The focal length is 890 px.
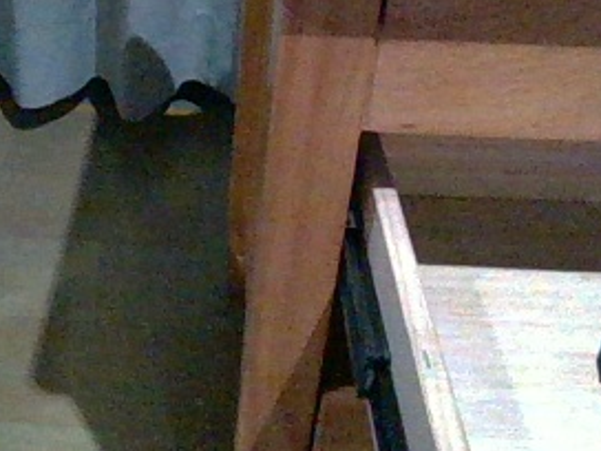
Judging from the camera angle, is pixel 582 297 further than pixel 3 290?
No

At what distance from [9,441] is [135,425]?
10.4 cm

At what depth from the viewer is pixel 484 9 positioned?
0.333 m

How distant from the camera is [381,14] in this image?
0.335 m

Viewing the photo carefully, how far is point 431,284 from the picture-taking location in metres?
0.398

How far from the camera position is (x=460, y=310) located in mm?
387

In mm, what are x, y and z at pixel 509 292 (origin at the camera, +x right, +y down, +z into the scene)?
(88, 28, 401)

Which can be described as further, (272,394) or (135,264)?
(135,264)

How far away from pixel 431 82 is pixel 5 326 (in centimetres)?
59.1

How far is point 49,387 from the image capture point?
76.3cm

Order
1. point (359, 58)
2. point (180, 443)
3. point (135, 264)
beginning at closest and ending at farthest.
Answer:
point (359, 58) < point (180, 443) < point (135, 264)

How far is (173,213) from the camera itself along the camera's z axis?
101.4cm

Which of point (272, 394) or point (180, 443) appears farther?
point (180, 443)

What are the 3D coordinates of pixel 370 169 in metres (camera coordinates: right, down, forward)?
(0.029, -0.025, 0.390)

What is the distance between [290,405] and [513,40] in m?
0.216

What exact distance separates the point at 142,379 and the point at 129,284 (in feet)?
0.446

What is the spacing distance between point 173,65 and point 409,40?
0.782 meters

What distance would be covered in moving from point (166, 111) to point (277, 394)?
799mm

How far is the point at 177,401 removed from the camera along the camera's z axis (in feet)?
2.535

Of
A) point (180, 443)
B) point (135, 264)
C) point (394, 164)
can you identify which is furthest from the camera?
point (135, 264)

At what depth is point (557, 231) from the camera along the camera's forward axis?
44.2 centimetres

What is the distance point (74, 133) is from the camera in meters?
1.131

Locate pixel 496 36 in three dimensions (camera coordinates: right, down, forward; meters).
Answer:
(0.073, -0.071, 0.341)
